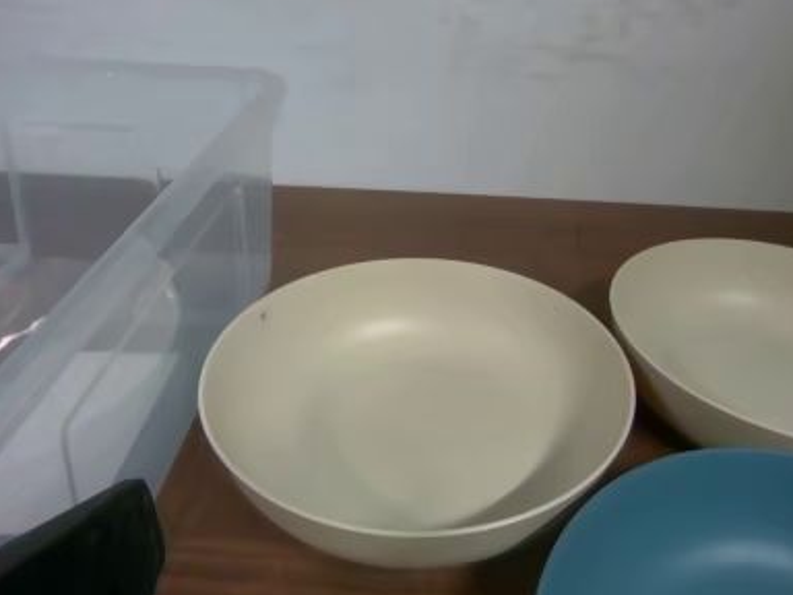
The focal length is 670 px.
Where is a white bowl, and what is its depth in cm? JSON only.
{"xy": [416, 387], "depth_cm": 37.8}
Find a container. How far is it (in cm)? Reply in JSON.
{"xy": [48, 186], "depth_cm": 45.0}
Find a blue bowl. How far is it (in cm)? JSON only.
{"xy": [690, 560], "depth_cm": 27.3}
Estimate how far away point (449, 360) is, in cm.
39.7
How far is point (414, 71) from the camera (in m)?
0.569
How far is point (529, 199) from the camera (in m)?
0.622
